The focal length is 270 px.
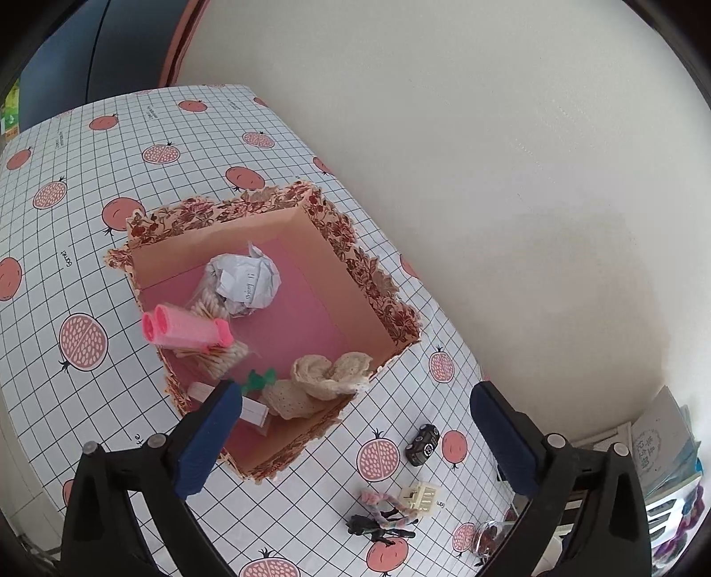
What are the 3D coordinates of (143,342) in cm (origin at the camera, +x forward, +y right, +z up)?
(22.9, -22.8, -4.0)

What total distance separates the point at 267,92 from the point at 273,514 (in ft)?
3.190

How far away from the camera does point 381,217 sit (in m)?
0.607

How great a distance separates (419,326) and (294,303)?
16.6 cm

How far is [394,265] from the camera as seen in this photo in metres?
0.525

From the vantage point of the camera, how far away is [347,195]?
547 mm

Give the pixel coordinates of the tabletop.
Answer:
(67,187)

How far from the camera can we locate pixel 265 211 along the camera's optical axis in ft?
0.997

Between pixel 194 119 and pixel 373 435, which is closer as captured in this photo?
pixel 373 435

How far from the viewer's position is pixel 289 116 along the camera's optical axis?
61.1cm

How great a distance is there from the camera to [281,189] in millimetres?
280

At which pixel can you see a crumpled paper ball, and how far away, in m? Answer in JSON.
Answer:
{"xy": [247, 280], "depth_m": 0.259}

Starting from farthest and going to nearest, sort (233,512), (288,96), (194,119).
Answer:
(288,96) → (194,119) → (233,512)

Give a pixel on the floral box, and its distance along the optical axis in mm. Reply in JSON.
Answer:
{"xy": [365, 284], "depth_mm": 328}

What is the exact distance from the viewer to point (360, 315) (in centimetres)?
34.8

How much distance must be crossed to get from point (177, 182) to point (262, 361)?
1.018ft

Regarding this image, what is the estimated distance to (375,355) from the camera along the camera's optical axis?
0.352 meters

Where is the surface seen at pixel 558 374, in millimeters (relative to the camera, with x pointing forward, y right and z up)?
(490, 475, -161)

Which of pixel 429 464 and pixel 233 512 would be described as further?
pixel 429 464

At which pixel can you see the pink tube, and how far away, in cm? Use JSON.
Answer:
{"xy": [187, 329], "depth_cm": 16.2}

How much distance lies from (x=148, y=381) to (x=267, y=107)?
69.2cm
